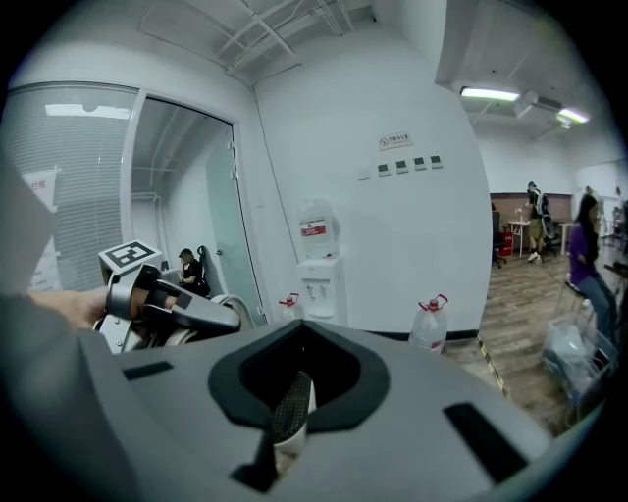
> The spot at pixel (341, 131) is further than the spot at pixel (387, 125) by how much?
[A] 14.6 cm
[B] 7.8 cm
[A]
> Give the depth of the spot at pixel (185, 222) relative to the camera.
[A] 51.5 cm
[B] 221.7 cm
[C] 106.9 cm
[B]
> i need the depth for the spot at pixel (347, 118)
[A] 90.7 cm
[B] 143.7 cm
[A]
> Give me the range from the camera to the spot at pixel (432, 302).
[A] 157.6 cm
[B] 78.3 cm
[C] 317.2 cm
[B]
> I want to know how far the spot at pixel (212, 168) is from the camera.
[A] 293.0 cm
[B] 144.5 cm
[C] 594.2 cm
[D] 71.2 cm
[B]
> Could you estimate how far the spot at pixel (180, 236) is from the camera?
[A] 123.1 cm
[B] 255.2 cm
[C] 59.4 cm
[B]
